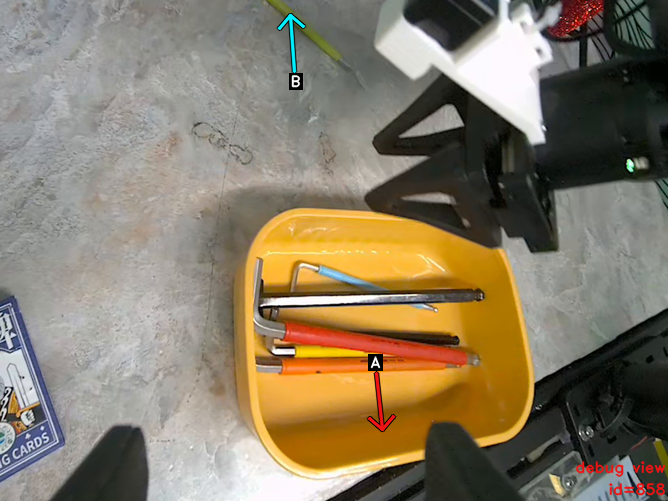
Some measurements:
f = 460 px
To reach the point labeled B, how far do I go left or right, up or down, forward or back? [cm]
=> To get to the point labeled B: 0.6 centimetres to the right, 2.0 centimetres up and 42.7 centimetres forward.
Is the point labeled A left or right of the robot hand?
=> The point labeled A? right.
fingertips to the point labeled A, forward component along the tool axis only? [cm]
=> 17.7 centimetres.
